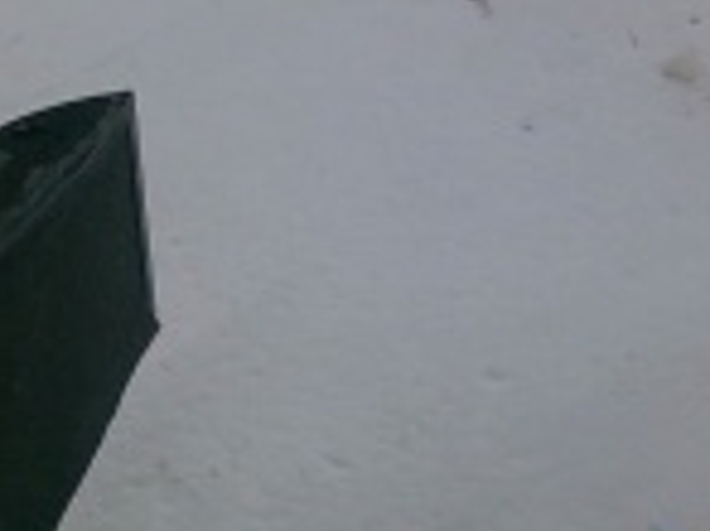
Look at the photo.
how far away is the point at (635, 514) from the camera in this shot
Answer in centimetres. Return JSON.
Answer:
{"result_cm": 16.5}
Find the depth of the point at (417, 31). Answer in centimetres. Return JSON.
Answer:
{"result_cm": 23.2}
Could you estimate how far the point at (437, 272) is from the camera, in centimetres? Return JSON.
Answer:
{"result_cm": 19.3}
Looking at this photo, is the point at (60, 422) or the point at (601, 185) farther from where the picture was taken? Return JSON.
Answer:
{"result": "point at (601, 185)"}
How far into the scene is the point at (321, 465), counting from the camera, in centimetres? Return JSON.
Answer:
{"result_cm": 17.1}
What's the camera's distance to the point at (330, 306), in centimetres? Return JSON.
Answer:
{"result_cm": 18.9}
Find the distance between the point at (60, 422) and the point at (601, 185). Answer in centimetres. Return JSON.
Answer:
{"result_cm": 14.0}
